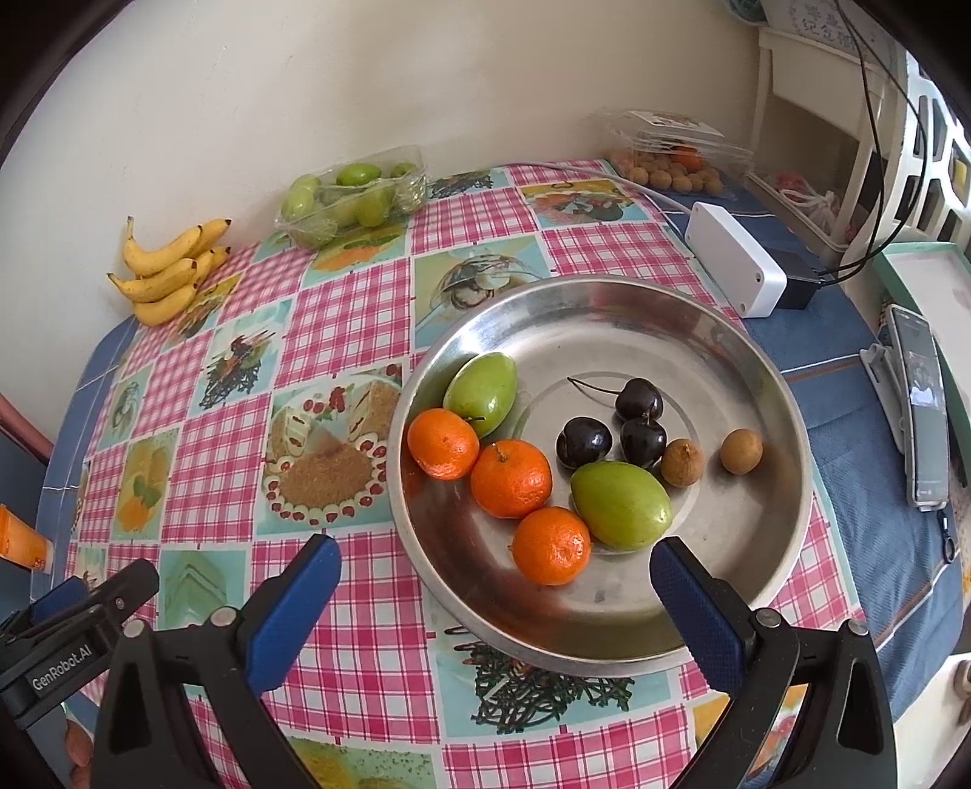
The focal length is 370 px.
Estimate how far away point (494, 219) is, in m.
0.339
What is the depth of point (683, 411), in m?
0.214
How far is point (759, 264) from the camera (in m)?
0.208
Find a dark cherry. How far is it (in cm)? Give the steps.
Pixel: (584, 442)
Edge pixels: (556, 450), (609, 430)
Size in the image = √((609 − 556)² + (450 − 430)²) = 57 px
Physical size ≈ 3.0 cm
Distance from the camera = focal length × physical size ÷ size in the image = 370 × 3.0 ÷ 57 = 19.5 cm
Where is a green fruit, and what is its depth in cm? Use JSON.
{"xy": [625, 508], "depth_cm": 15.9}
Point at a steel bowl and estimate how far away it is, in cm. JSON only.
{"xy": [598, 329], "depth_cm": 24.6}
